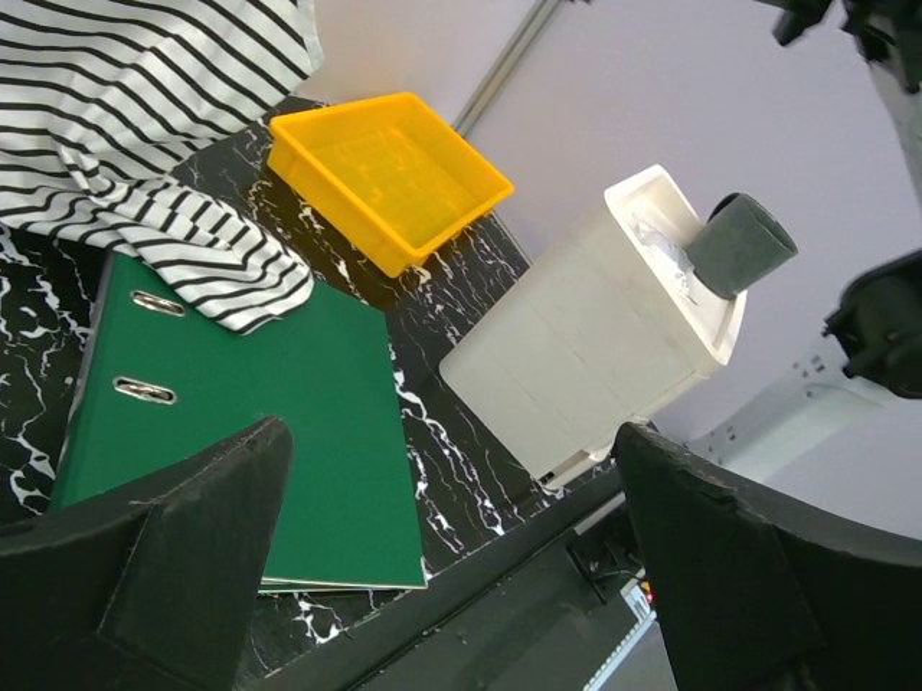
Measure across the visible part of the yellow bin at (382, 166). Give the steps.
Real size: about 25.0 cm
Opposite edges: (320, 110), (455, 234)
Size in pixels = sqrt((455 - 320)^2 + (234 - 110)^2) = 183 px
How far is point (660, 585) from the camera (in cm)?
11.8
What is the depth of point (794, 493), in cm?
86.5
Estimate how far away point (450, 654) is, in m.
0.47
